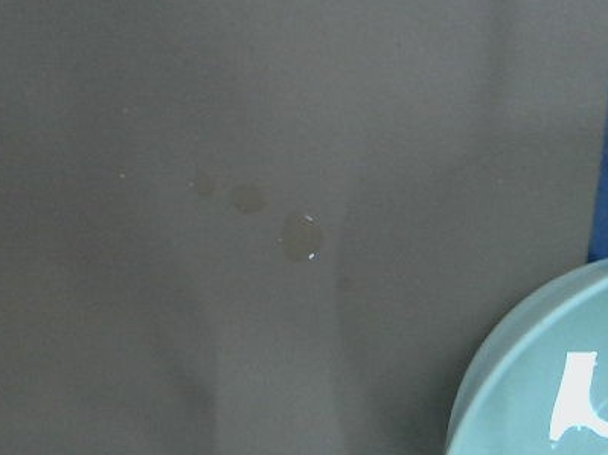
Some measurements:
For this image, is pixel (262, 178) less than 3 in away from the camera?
No
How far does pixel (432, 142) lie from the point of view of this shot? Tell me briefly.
Maybe 6.7 in.
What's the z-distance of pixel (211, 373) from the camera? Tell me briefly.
The camera is 7.2 in from pixel (211, 373).
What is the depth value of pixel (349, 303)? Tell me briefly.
7.0 in, roughly.
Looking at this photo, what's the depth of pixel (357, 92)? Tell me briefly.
The depth is 6.7 in.
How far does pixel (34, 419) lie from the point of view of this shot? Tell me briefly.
It's 7.4 in away.
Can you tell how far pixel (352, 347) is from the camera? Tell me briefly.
7.1 in.
